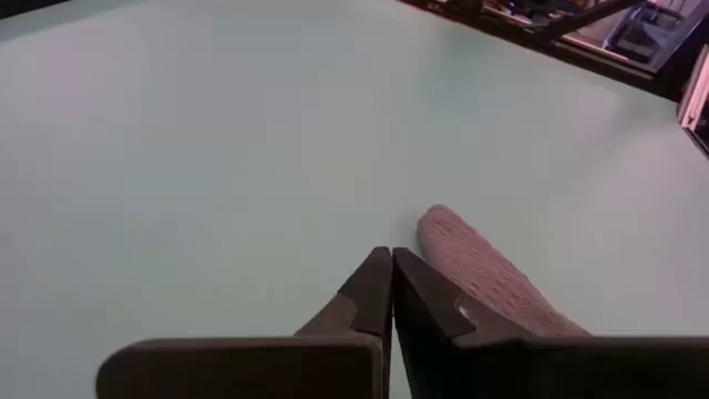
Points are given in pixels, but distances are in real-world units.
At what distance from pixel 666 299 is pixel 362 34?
0.436m

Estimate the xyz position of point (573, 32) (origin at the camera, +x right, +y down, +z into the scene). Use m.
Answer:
(0.375, -0.296, 0.617)

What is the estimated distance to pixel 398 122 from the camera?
0.356 meters

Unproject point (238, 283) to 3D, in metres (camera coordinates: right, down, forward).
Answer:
(-0.067, 0.045, 0.203)

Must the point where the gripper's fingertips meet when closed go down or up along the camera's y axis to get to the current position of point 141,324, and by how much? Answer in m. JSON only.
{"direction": "down", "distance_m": 0.041}

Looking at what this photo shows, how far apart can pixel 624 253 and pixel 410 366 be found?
1.000ft

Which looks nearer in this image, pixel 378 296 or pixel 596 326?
pixel 378 296

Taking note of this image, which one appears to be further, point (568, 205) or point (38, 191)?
point (568, 205)

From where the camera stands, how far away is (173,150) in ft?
0.853

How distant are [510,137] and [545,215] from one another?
0.112m

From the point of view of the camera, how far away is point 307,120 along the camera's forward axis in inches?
12.71

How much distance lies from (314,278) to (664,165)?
464 millimetres

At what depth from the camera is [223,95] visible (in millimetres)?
318

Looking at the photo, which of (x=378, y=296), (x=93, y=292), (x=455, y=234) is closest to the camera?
(x=378, y=296)

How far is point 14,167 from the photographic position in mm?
218

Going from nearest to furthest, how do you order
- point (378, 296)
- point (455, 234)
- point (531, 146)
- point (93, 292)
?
point (378, 296)
point (93, 292)
point (455, 234)
point (531, 146)

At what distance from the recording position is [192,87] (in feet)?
1.038

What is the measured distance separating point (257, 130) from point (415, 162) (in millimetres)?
139

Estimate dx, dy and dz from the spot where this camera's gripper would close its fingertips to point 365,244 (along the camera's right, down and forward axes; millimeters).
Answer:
(-5, 9, 134)

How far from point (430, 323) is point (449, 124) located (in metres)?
0.337

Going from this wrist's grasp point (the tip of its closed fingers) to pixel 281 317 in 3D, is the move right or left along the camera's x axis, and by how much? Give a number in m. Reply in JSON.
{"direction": "left", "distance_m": 0.052}

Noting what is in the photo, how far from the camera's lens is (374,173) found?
0.296 metres

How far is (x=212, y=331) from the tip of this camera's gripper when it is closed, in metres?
0.120

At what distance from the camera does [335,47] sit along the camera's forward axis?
0.438 m

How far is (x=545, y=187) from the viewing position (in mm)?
339

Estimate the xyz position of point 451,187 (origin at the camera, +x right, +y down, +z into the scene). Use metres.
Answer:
(0.080, -0.013, 0.306)

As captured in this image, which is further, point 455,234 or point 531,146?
point 531,146
